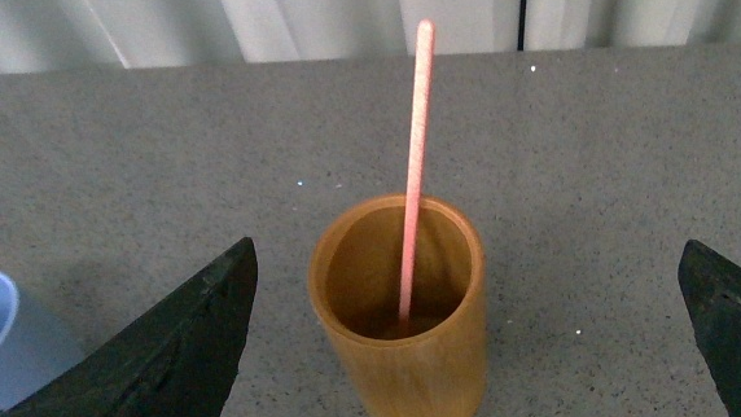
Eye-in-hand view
Question: Looking at this frame, how far are the fingertips from the blue cup? Report lengths in inches. Tell me briefly.
Answer: 11.8 inches.

